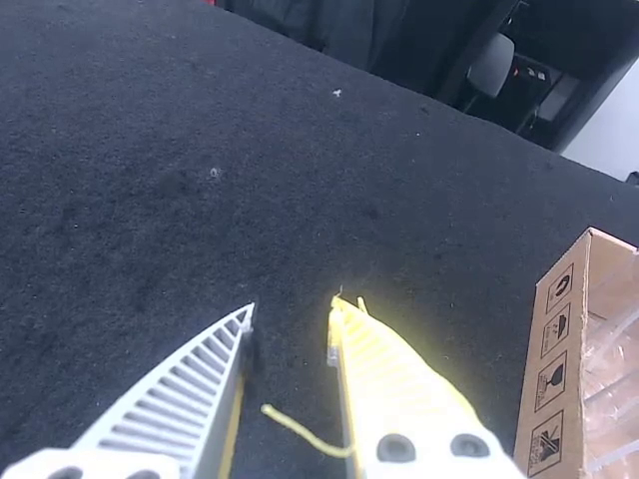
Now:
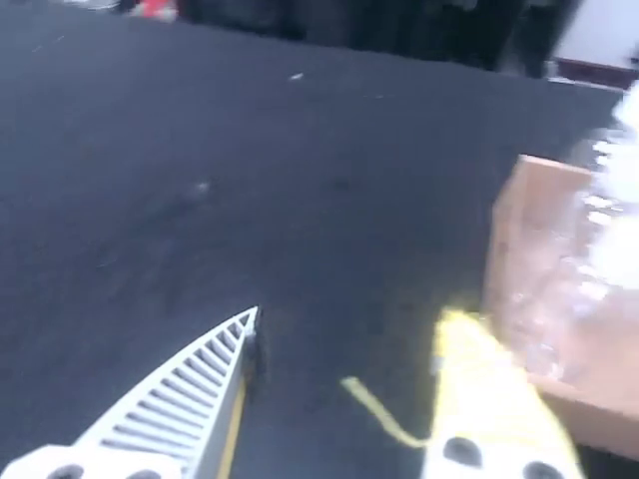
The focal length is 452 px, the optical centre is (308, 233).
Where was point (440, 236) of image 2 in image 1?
[467, 294]
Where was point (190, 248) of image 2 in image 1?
[181, 235]
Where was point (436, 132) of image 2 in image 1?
[473, 185]
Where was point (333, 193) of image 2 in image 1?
[356, 217]
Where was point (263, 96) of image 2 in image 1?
[296, 100]
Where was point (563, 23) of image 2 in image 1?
[565, 134]
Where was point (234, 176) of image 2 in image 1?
[249, 170]
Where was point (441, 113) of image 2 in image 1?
[480, 168]
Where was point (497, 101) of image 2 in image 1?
[537, 172]
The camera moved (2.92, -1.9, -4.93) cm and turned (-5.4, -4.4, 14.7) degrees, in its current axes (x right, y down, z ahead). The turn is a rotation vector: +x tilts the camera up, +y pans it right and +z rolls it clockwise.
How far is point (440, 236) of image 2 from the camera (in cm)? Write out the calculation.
In image 1: (467, 294)
Lens distortion: small
With the camera's turn undone = (467, 294) rotated by (5.4, 4.4, -14.7) degrees = (511, 205)
Parallax in x = 511 − 440 = 71 px
Pixels from centre = 511 − 308 = 203 px
Depth = (focal length × move right − pixels from centre × move ahead) ÷ parallax = (452 × 2.92 − 203 × (-4.93)) ÷ 71 = (1319.84 − (-1000.79)) ÷ 71 = 2320.63 ÷ 71 = 32.7 cm
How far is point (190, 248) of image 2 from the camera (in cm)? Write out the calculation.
In image 1: (181, 235)
Lens distortion: small
With the camera's turn undone = (181, 235) rotated by (5.4, 4.4, -14.7) degrees = (216, 220)
Parallax in y = 220 − 248 = -28 px
Pixels from centre = 220 − 233 = -13 px
Depth = (focal length × move down − pixels from centre × move ahead) ÷ parallax = (452 × (-1.9) − (-13) × (-4.93)) ÷ (-28) = (-858.8 − 64.09) ÷ (-28) = -922.89 ÷ (-28) = 33.0 cm
